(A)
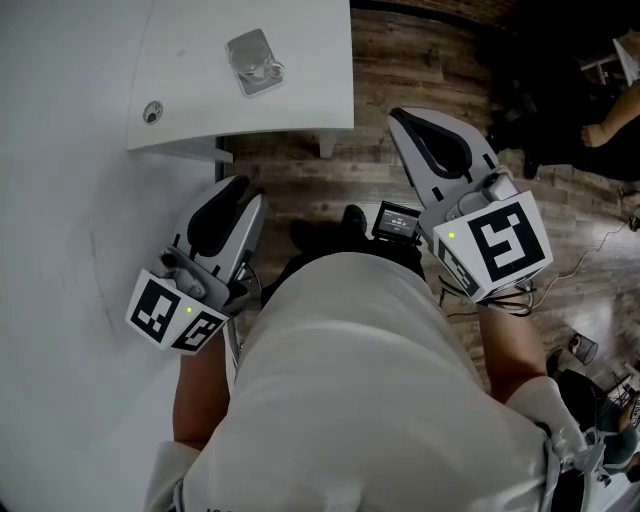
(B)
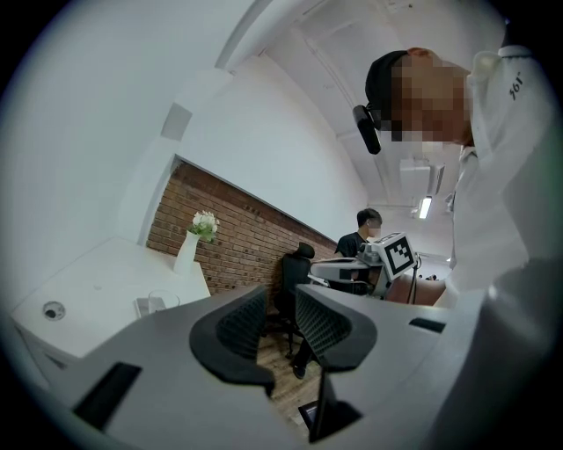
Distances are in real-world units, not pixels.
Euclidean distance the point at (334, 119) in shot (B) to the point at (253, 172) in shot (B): 1.78 metres.
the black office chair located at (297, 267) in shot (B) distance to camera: 1.72 metres.
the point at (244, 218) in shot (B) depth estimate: 1.29 metres.
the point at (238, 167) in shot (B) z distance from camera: 1.03 metres.
